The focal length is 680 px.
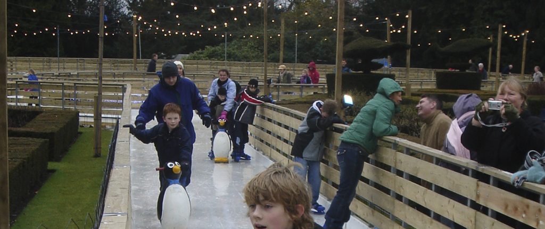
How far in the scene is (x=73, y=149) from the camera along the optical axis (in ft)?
55.6

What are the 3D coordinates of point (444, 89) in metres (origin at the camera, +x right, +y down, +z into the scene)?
(7.02, -1.02, 27.86)

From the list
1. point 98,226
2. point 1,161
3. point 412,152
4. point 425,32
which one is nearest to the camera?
point 98,226

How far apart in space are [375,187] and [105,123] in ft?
46.9

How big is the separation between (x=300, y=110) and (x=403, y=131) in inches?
171

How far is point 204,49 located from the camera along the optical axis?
2506 inches

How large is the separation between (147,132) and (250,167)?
468 cm

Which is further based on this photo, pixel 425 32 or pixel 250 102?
pixel 425 32

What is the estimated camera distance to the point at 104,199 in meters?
5.60

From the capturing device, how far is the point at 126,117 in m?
11.1

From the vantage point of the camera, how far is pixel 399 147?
7484 mm

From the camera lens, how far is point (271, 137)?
12.2 meters

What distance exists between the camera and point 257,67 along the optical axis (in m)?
48.2

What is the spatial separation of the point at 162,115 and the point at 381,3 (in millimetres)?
53215

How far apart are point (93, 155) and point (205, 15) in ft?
158

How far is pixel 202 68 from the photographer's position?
48.3m

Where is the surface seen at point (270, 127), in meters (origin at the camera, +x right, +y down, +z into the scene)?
(-0.04, 0.23, 12.29)

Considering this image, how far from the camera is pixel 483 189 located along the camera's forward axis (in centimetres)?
508

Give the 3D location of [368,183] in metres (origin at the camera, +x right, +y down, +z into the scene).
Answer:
(1.14, 0.82, 8.10)

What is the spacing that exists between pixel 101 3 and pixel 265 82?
24.5ft

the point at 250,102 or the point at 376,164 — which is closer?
the point at 376,164

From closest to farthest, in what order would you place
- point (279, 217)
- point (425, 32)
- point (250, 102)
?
point (279, 217) < point (250, 102) < point (425, 32)
